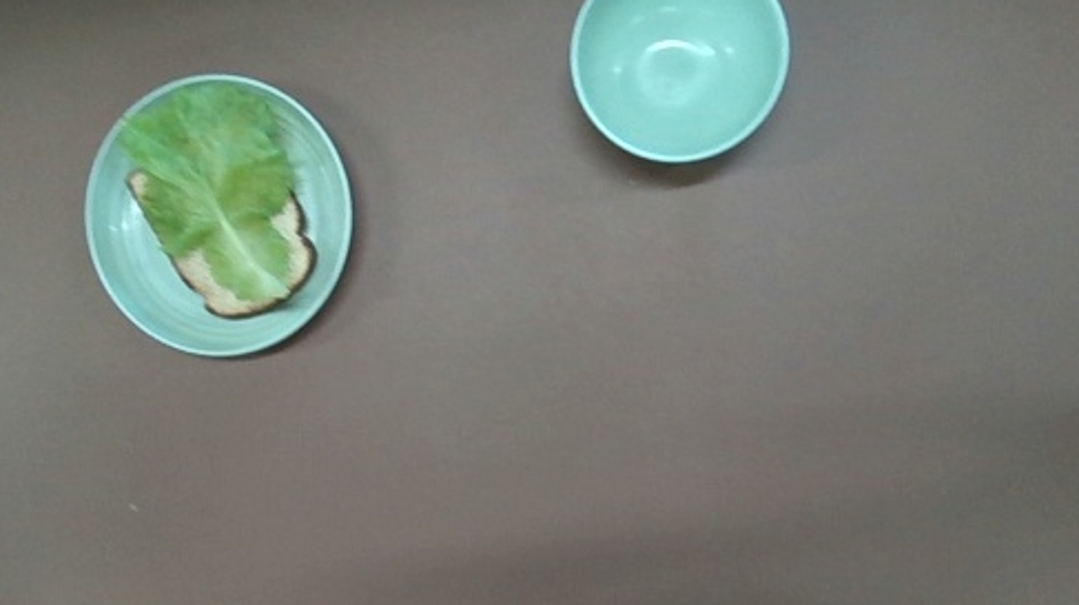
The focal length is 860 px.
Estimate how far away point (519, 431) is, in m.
0.623
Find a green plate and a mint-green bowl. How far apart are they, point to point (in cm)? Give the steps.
Green plate: pixel (140, 278), depth: about 63.5 cm
Mint-green bowl: pixel (681, 49), depth: about 57.7 cm
Difference across the image: about 41.4 cm
Depth difference = 63.5 - 57.7 = 5.8 cm
Distance = sqrt(difference across the image^2 + depth difference^2) = sqrt(41.4^2 + 5.8^2) = 41.8 cm
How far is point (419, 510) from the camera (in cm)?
63.6
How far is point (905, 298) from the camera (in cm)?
58.2
